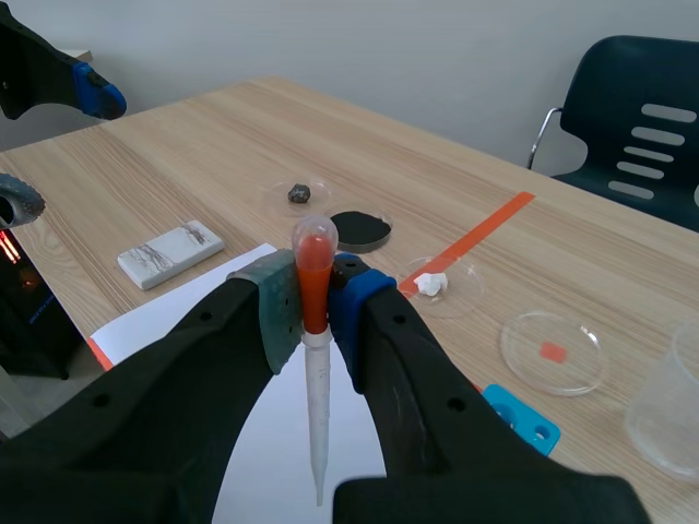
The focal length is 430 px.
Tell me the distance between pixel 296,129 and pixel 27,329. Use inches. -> Looks like 34.4 in.
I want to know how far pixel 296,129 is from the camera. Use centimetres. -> 75.3 cm.
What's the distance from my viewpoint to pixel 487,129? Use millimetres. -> Maybe 1211 mm.
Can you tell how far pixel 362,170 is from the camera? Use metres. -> That's 0.642 m.
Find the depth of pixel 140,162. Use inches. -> Looks like 26.1 in.
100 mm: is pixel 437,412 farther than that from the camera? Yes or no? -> no
